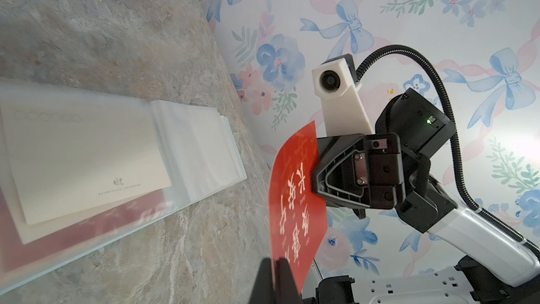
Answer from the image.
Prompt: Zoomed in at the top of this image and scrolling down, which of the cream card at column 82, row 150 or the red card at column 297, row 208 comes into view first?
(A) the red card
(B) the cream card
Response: (B) the cream card

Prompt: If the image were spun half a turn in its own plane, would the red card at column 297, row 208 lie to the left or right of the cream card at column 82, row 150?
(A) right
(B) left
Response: (B) left

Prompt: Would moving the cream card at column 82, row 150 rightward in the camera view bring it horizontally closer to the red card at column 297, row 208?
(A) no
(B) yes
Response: (B) yes

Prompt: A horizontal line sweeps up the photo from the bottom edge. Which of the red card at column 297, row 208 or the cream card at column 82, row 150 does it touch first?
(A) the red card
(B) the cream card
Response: (A) the red card

